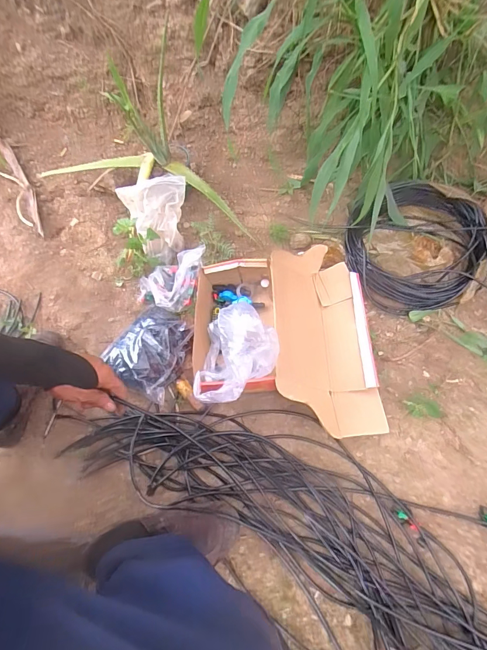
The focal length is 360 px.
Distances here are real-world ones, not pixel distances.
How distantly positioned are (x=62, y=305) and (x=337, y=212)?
31.09 inches

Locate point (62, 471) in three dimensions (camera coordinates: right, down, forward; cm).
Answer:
(-37.5, 30.0, 75.5)

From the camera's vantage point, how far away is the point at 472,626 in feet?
1.983

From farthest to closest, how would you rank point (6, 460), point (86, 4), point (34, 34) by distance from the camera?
point (34, 34) → point (86, 4) → point (6, 460)

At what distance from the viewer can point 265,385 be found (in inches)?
27.52

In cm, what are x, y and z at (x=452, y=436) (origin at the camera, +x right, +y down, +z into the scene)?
(40.8, 21.5, 72.5)

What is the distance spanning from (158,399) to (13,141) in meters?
1.061

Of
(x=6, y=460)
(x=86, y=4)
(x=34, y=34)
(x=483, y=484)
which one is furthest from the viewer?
(x=34, y=34)

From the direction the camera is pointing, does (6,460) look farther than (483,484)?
Yes

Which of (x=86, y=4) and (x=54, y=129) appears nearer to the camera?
(x=86, y=4)

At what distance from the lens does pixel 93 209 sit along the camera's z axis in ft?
3.361

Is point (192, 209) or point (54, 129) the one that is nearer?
point (192, 209)

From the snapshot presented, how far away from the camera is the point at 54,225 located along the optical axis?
1029mm

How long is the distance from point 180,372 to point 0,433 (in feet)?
1.221

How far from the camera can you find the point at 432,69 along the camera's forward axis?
82.4 centimetres

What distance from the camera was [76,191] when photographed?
1.061 metres

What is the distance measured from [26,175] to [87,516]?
99.3 centimetres

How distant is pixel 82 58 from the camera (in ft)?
3.429

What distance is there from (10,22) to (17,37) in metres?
0.040

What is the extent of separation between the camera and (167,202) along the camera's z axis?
3.024ft

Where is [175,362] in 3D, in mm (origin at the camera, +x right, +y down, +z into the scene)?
(-153, 81, 801)

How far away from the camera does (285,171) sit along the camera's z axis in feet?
3.496

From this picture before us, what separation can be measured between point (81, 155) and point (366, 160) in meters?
0.875
